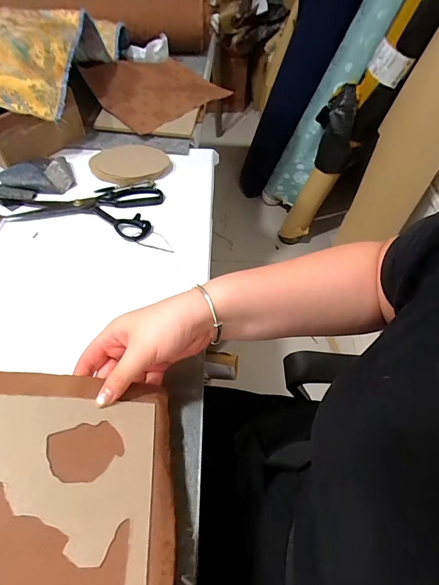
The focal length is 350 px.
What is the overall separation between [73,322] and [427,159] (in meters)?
1.31

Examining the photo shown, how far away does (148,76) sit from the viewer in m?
0.80

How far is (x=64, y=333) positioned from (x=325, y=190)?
1103mm

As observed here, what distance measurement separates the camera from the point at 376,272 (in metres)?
0.37

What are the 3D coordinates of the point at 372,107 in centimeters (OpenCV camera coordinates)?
(46.0, -55.6, 104.5)

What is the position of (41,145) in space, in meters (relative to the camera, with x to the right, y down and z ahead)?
(-0.330, -0.272, 0.642)

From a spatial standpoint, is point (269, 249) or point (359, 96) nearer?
point (359, 96)

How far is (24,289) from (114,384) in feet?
0.85

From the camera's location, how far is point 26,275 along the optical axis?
19.58 inches

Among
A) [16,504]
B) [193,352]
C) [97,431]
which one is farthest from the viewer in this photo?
[193,352]

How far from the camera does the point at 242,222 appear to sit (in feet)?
5.00

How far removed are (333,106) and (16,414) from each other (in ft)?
3.93

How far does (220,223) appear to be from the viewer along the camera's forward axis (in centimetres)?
159.8

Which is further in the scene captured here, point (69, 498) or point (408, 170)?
point (408, 170)

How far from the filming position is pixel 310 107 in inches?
45.22

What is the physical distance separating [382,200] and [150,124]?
1070 mm

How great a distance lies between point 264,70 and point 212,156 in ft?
4.38

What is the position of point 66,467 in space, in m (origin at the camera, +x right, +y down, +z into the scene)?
(-0.126, 0.143, 0.284)

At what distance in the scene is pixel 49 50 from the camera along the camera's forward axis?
23.63 inches

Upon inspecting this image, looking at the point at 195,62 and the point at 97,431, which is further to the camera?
the point at 195,62

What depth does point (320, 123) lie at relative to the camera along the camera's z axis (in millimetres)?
1217

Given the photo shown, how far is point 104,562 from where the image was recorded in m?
0.26

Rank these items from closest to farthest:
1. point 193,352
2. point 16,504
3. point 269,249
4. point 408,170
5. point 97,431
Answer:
point 16,504
point 97,431
point 193,352
point 408,170
point 269,249
